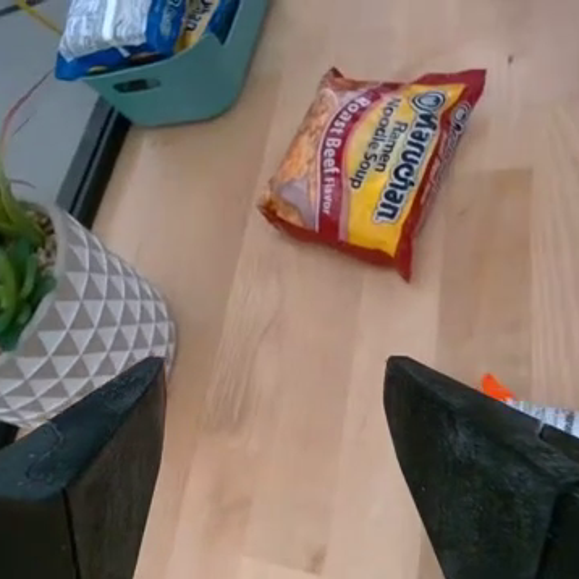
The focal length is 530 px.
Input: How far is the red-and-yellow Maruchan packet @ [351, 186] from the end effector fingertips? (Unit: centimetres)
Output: 23.4 centimetres.
